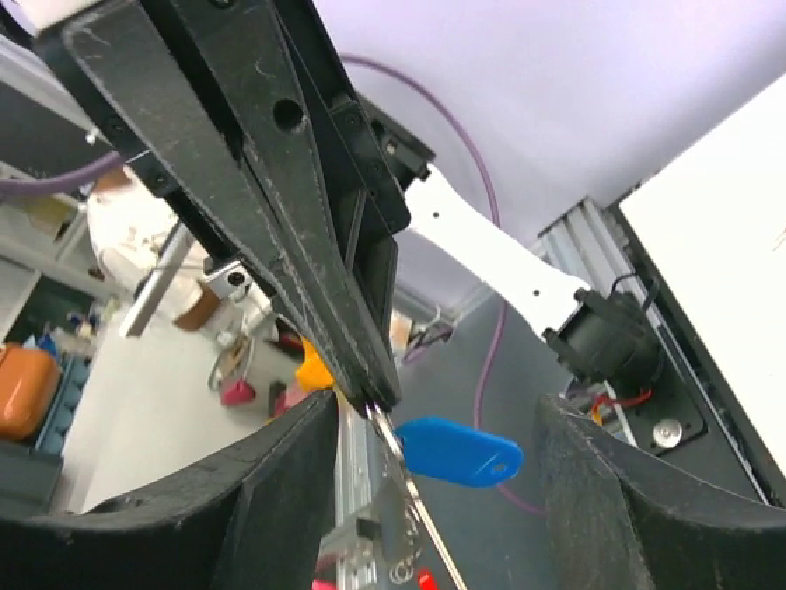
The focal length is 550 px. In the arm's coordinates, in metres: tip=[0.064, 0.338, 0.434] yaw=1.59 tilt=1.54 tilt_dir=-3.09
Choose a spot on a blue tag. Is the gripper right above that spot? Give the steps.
Blue tag: pixel (450, 451)
Spot straight below the gripper: (434, 403)
Error right in the picture ≈ -0.003 m
Error up in the picture ≈ -0.010 m
Picture right, in the arm's axes = (cos(yaw), sin(yaw)) = (cos(1.59), sin(1.59)) = (-0.019, 1.000)
Picture up, in the arm's axes = (-sin(yaw), cos(yaw)) = (-1.000, -0.019)
Move = error right × picture right + error up × picture up = -0.003 × (-0.019, 1.000) + (-0.010) × (-1.000, -0.019) = (0.010, -0.003) m
Goal = tip + move = (0.064, 0.338) + (0.010, -0.003) = (0.074, 0.335) m
Length of the move = √(0.010² + (-0.003)²) = 0.010 m
Lined up (within 0.02 m)? 0.010 < 0.02, so yes
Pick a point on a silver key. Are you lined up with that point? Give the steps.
Silver key: pixel (397, 468)
Spot straight below the gripper: (434, 403)
Error right in the picture ≈ -0.007 m
Error up in the picture ≈ -0.018 m
Picture right, in the arm's axes = (cos(yaw), sin(yaw)) = (cos(1.59), sin(1.59)) = (-0.019, 1.000)
Picture up, in the arm's axes = (-sin(yaw), cos(yaw)) = (-1.000, -0.019)
Move = error right × picture right + error up × picture up = -0.007 × (-0.019, 1.000) + (-0.018) × (-1.000, -0.019) = (0.018, -0.007) m
Goal = tip + move = (0.064, 0.338) + (0.018, -0.007) = (0.082, 0.331) m
Length of the move = √(0.018² + (-0.007)²) = 0.019 m
Lined up (within 0.02 m)? 0.019 < 0.02, so yes
